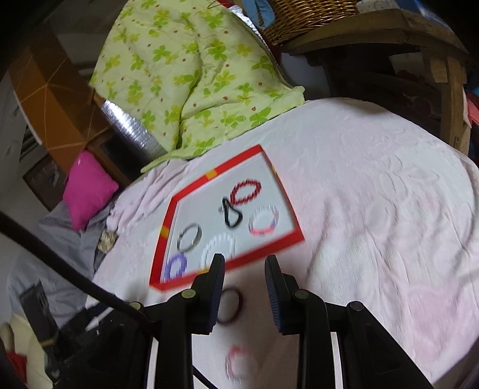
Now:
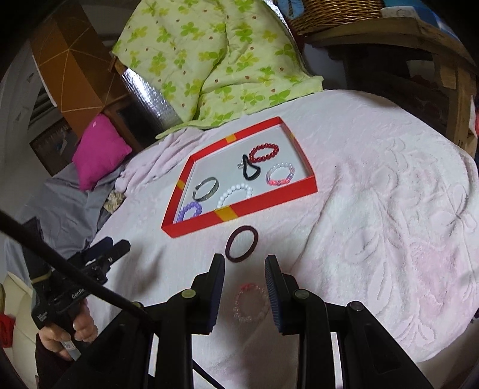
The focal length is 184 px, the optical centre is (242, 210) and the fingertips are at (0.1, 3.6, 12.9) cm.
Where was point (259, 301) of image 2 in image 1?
[248, 365]
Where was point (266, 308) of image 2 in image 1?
[255, 370]
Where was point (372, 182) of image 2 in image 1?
[367, 221]
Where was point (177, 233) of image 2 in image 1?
[165, 287]
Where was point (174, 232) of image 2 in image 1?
[163, 287]
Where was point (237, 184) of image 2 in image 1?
[219, 234]
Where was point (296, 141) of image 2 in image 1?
[278, 177]
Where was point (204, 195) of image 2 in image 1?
[188, 245]
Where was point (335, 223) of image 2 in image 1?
[325, 282]
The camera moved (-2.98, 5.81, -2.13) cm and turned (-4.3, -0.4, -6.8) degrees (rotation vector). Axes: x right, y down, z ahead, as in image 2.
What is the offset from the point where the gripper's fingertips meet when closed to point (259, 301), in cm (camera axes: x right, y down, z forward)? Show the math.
Same point in image 1: (248, 365)
Lens distortion: too large to triangulate
Depth ≈ 18.3 cm
Right of the camera ≈ 1.8 cm
Down from the camera ≈ 9.9 cm
Offset = (right, down, depth) − fingertips = (1.8, 9.9, 18.3) − (0.1, 3.6, 12.9) = (1.7, 6.3, 5.4) cm
Between the fingers? no
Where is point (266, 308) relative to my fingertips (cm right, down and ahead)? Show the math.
Same point in image 1: (255, 370)
Lens distortion: too large to triangulate
Depth ≈ 17.4 cm
Right of the camera ≈ 2.5 cm
Down from the camera ≈ 10.3 cm
Offset = (right, down, depth) − fingertips = (2.5, 10.3, 17.4) − (0.1, 3.6, 12.9) = (2.4, 6.7, 4.5) cm
Between the fingers? no
